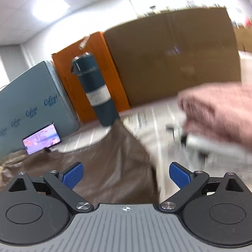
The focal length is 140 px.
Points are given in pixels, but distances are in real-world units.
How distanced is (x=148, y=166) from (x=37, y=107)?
415 mm

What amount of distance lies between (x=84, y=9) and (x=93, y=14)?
0.338 meters

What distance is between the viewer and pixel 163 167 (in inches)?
8.58

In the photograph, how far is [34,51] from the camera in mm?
3148

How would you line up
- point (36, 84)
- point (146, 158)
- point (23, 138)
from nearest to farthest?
1. point (146, 158)
2. point (36, 84)
3. point (23, 138)

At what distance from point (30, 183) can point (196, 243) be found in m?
0.087

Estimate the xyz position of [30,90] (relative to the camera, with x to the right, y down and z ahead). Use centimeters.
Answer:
(-31.2, -11.8, 39.0)

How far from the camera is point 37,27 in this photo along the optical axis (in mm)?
2551

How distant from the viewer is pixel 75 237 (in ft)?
0.119

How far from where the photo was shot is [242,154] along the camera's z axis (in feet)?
0.502

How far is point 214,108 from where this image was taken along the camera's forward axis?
17.5 centimetres

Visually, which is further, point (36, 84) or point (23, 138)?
point (23, 138)

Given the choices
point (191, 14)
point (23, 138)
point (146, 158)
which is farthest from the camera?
point (23, 138)

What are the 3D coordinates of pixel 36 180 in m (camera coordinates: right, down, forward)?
(-0.058, 0.035, 0.077)

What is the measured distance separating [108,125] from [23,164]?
0.923 feet

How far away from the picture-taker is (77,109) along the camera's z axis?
1.608 feet

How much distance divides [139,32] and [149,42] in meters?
0.042

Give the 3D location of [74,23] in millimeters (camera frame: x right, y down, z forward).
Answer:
(-1341, -2688, 2932)

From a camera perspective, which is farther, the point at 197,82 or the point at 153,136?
the point at 197,82

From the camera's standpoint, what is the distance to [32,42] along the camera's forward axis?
3020 mm

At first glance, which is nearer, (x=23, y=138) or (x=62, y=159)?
(x=62, y=159)

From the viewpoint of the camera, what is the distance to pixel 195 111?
202 mm

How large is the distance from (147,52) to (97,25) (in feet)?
11.816
